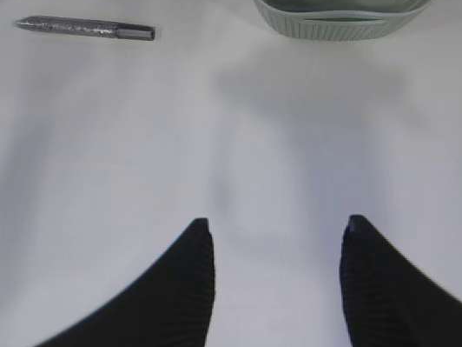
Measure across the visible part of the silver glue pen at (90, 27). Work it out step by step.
Actual span ≈ 13.3 cm
Opposite edges: (16, 22), (154, 33)
Span in pixels = sqrt((154 - 16)^2 + (33 - 22)^2) = 138 px
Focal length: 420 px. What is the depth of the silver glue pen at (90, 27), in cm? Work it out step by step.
Distance from the camera = focal length * actual span / span in pixels = 420 * 13.3 / 138 = 40.5 cm
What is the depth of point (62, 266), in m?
0.385
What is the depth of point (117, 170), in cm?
39.4
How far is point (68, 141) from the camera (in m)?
0.398
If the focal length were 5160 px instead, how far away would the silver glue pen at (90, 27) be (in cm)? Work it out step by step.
Distance from the camera = focal length * actual span / span in pixels = 5160 * 13.3 / 138 = 497.3 cm
